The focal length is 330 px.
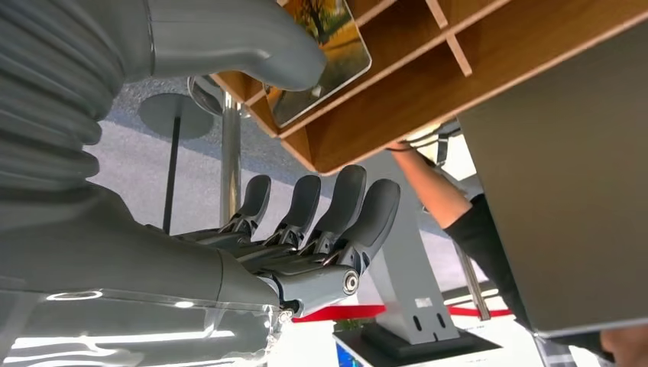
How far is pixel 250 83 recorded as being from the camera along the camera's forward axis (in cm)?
17.7

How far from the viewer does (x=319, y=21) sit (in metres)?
0.144

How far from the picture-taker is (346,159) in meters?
0.193

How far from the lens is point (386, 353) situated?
0.786 m
